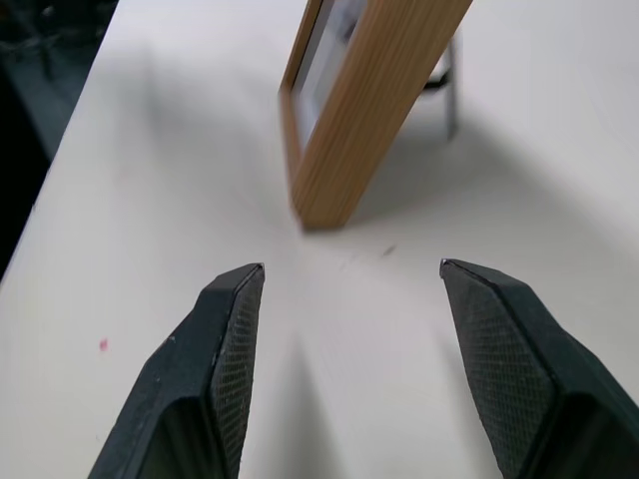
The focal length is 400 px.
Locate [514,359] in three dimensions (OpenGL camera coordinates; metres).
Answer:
(0.034, -0.021, -0.067)

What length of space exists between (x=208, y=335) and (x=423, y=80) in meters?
0.12

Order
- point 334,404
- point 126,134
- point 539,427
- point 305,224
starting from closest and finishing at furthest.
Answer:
1. point 539,427
2. point 334,404
3. point 305,224
4. point 126,134

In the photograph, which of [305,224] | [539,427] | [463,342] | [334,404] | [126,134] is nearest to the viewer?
[539,427]

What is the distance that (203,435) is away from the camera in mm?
61

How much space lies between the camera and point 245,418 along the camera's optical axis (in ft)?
0.26

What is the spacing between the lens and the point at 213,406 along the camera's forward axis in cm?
6.0

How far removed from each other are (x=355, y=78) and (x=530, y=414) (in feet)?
0.38

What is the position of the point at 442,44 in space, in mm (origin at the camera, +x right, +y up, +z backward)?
(43, 67, -133)

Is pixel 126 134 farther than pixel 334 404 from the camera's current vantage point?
Yes

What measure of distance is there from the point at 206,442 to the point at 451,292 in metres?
0.07

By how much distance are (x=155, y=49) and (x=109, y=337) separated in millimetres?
281

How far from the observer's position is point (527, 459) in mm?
63

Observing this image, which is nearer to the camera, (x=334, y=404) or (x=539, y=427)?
(x=539, y=427)

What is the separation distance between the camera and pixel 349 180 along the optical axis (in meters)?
0.16

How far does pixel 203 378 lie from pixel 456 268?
65 millimetres

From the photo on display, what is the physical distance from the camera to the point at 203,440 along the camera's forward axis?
0.201 feet

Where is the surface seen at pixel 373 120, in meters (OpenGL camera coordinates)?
(0.022, 0.045, -0.148)

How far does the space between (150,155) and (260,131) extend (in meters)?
0.07

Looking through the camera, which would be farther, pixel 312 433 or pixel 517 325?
pixel 312 433

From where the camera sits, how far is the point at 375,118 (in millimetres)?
148

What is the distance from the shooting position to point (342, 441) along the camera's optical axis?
118 mm

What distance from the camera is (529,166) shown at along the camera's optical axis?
208 millimetres
